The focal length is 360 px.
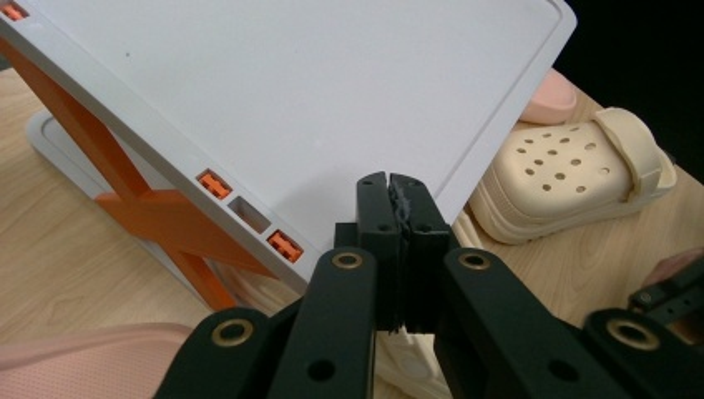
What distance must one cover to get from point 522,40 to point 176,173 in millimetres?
181

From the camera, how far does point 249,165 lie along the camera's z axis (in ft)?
0.360

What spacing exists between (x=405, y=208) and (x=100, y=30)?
0.371 feet

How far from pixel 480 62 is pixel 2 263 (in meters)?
0.299

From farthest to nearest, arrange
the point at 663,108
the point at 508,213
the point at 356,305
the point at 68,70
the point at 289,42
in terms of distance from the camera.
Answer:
the point at 663,108, the point at 508,213, the point at 289,42, the point at 68,70, the point at 356,305

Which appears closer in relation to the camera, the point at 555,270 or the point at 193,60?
the point at 193,60

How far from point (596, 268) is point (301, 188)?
0.374m

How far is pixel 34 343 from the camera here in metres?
0.207

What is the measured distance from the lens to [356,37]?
0.151 meters

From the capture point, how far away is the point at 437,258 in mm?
79

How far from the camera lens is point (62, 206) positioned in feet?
0.803

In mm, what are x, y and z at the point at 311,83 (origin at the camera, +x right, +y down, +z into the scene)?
(-15, -42, 132)

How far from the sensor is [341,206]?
11.3 centimetres

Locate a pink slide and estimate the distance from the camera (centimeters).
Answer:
(82, 363), 20.9 centimeters

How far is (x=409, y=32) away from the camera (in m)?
0.163

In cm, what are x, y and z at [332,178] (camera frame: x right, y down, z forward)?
(-0.6, -0.7, 11.6)

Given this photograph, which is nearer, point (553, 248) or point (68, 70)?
point (68, 70)

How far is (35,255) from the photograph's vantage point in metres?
0.227
